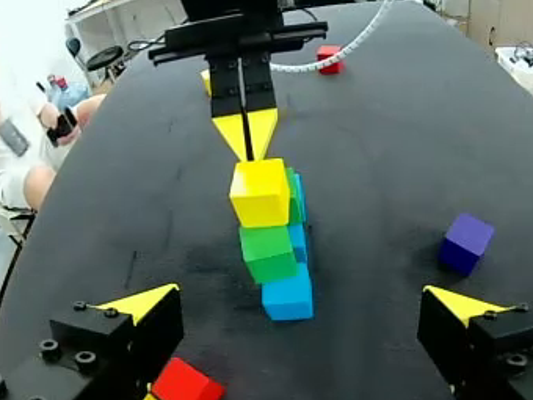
Q1. Which is safer from a crop that removes the top part of the photo, the green cube at (268, 250) or the red cube at (184, 389)?
A1. the red cube

Q2. In this photo, which way should my eyes move to go from the red cube at (184, 389) to the blue cube at (289, 295), left or right?
A2. right

Q3. To help a person at the camera spot the blue cube at (289, 295), should I tell them it's left or right of the purple cube at (466, 240)?
A3. left

Q4. Suppose something hits the red cube at (184, 389) on the side next to the green cube at (268, 250). Does the red cube at (184, 389) move left or right in the image?
A4. left

Q5. Seen from the camera, does reaching the yellow cube at (261, 193) from its left put the hand between the purple cube at (466, 240) and the yellow cube at (261, 193)?
A5. no

